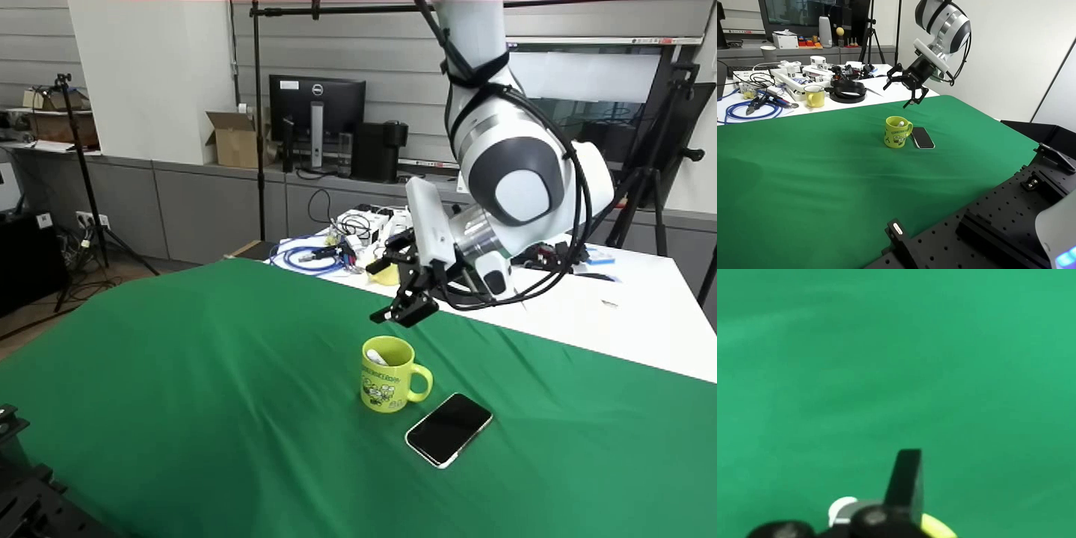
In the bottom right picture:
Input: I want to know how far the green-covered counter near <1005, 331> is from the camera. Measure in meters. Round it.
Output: 0.44
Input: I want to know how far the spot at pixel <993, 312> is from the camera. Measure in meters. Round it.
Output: 0.44
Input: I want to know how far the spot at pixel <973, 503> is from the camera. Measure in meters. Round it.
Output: 0.36
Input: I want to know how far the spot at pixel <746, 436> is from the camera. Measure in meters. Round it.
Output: 0.32
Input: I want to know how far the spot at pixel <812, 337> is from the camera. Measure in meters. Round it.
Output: 0.36
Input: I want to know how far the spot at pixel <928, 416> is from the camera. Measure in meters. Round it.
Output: 0.37
